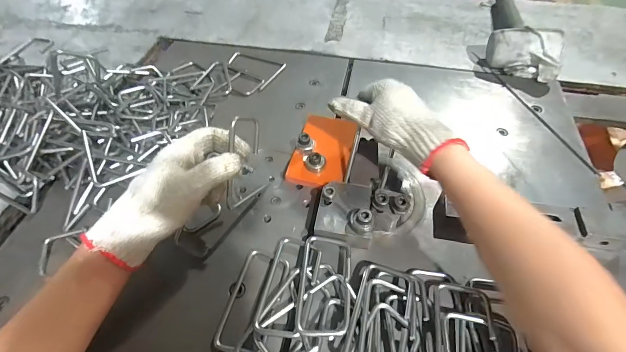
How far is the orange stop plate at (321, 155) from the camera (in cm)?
45.1
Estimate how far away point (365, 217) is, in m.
0.353
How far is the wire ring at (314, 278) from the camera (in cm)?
33.1
